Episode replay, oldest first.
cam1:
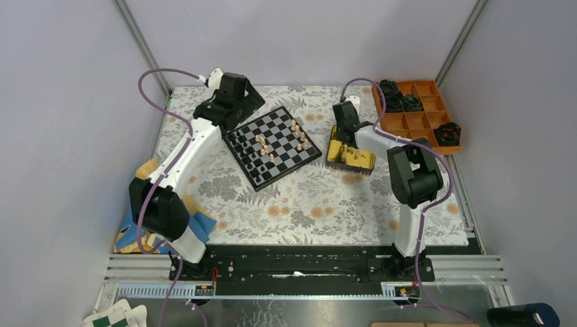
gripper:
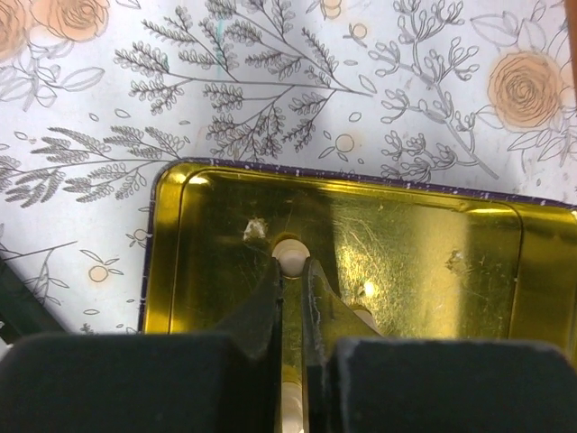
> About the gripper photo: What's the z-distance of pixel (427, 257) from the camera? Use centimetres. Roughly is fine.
19
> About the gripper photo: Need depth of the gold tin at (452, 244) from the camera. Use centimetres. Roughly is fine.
19
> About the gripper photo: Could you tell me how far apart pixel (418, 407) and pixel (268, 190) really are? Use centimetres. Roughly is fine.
16
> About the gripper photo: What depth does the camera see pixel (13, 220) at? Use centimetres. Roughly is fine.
18
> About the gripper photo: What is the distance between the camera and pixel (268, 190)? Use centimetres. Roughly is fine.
19
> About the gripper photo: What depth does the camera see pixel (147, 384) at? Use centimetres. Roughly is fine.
3
